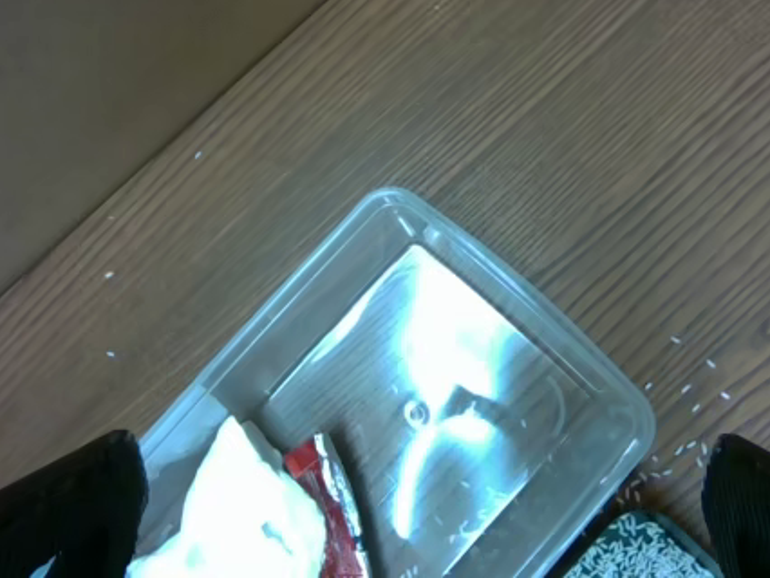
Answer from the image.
| side offset from the fingertips to the red wrapper near (x=311, y=459) | 6.9 cm to the left |
| the red wrapper near (x=311, y=459) forward distance from tips along the gripper's axis | 20.1 cm |
